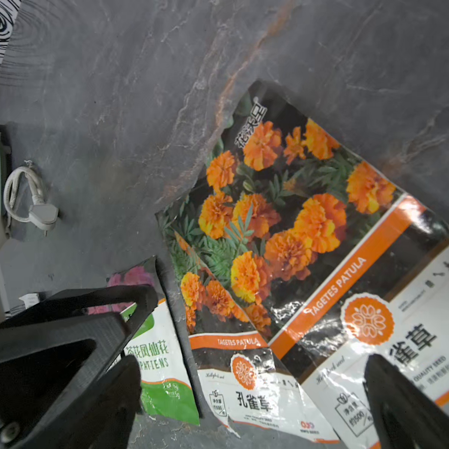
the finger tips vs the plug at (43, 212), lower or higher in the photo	Lower.
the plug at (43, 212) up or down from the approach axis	Down.
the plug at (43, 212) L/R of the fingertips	Left.
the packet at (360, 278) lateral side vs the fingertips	Right.
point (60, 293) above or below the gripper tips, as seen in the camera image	Above.
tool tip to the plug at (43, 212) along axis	247 millimeters.
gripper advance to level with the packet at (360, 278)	41 millimeters.
